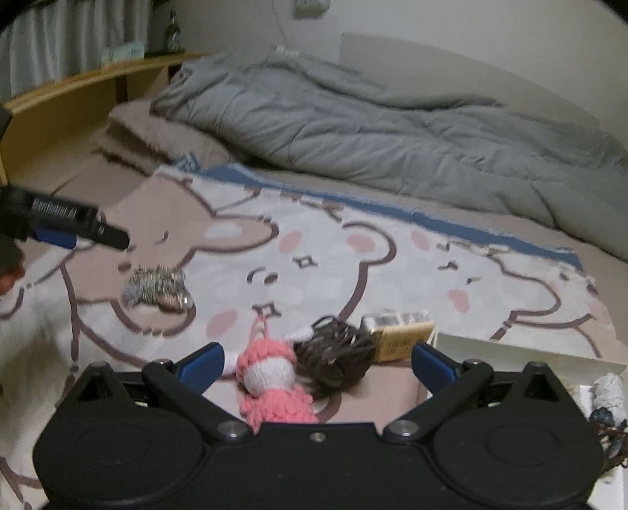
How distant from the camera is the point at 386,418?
24.5 centimetres

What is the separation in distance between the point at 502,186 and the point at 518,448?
0.718m

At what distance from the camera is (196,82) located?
0.561 metres

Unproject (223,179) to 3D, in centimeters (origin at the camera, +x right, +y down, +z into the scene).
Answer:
(-19.9, -19.2, 55.5)

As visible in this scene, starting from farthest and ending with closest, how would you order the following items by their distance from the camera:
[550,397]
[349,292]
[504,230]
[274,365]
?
1. [504,230]
2. [349,292]
3. [274,365]
4. [550,397]

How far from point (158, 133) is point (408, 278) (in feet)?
2.202

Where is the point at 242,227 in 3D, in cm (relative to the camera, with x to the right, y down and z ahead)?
(-12.8, -7.5, 46.5)

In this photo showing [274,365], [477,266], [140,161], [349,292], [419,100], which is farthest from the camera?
[419,100]

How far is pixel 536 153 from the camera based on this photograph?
2.046 feet

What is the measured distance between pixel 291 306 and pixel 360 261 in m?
0.126

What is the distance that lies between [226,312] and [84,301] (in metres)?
0.219

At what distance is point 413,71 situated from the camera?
884 mm

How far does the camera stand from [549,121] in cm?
67.4

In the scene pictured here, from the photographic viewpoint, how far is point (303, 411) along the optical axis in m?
0.199

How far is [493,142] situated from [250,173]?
0.638m

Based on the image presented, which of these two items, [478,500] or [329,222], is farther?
[329,222]

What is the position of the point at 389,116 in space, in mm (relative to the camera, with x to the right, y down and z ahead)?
(203, -459, 756)

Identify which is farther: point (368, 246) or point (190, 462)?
point (368, 246)

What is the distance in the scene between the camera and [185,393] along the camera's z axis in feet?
0.220

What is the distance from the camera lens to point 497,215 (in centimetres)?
59.5

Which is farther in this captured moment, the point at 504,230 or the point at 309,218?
the point at 504,230

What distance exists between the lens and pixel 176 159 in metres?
0.604

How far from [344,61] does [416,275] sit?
99.5 cm
